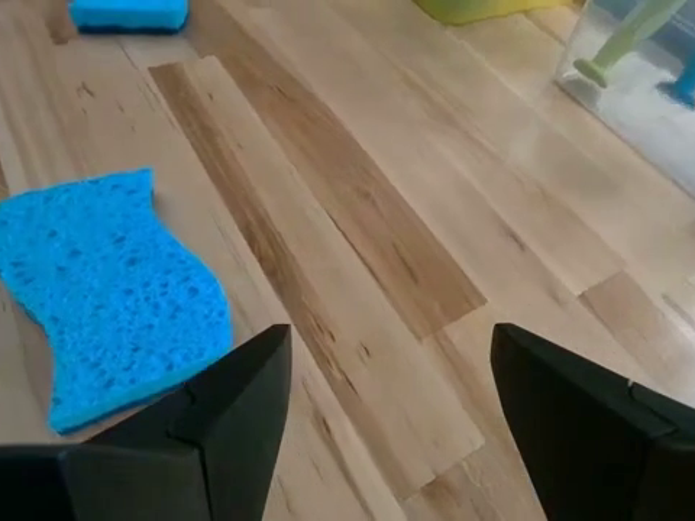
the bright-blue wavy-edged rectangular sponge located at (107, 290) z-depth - 7 inches.
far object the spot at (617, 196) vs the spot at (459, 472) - The spot at (617, 196).
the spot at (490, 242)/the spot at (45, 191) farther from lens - The spot at (490, 242).
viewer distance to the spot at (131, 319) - 7 inches.
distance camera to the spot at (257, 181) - 10 inches.
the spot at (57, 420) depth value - 6 inches.
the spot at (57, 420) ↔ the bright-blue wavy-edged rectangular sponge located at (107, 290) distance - 2 inches.
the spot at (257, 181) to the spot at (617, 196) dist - 9 inches.
